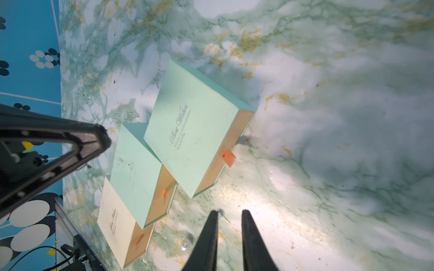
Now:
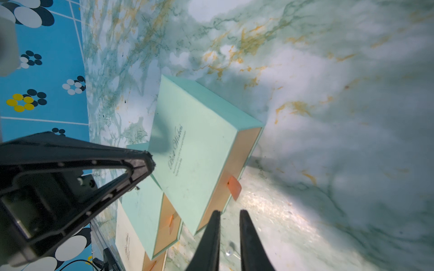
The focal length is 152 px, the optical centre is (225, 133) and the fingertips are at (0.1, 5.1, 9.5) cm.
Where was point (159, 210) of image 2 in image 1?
[155, 182]
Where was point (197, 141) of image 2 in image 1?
[201, 118]
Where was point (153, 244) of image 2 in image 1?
[146, 214]
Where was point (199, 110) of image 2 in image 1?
[206, 93]
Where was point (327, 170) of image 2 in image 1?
[300, 145]
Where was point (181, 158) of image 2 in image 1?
[184, 133]
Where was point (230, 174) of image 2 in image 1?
[226, 148]
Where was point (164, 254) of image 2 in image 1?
[151, 229]
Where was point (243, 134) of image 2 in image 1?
[241, 114]
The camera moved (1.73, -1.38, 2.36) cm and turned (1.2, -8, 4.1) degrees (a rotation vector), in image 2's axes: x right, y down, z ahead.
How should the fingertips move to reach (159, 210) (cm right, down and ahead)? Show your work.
Same point in image 1: (155, 182)
Lens distortion: small
Corrected for the turn = (155, 182) rotated by (-1.2, 8, -4.1) degrees = (182, 187)
Parallax in x = 182 - 159 = 23 px
Pixels from centre = 182 - 225 = -43 px
Depth = (focal length * move right - pixels from centre * move ahead) / parallax = (152 * 1.73 - (-43) * 2.36) / 23 = (262.96 - (-101.48)) / 23 = 364.44 / 23 = 15.8 cm
Right of the camera ~ -6.9 cm
Down from the camera ~ 7.6 cm
From the fingertips = (right, down, depth) - fingertips = (-6.9, 7.6, 15.8) - (0.1, 5.1, 9.5) = (-7.0, 2.5, 6.3) cm
Between the fingers? no
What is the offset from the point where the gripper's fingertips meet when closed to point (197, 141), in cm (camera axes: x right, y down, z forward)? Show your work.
Same point in image 1: (201, 118)
Lens distortion: small
Corrected for the turn = (201, 118) rotated by (-1.2, 8, -4.1) degrees = (222, 122)
Parallax in x = 222 - 197 = 25 px
Pixels from centre = 222 - 225 = -3 px
Depth = (focal length * move right - pixels from centre * move ahead) / parallax = (152 * 1.73 - (-3) * 2.36) / 25 = (262.96 - (-7.08)) / 25 = 270.04 / 25 = 10.8 cm
Right of the camera = (x - centre x) * depth / focal length = (197 - 225) * 10.8 / 152 = -2.0 cm
Down from the camera = (y - centre y) * depth / focal length = (141 - 133) * 10.8 / 152 = 0.6 cm
From the fingertips = (right, down, depth) - fingertips = (-2.0, 0.6, 10.8) - (0.1, 5.1, 9.5) = (-2.1, -4.5, 1.3) cm
Between the fingers? no
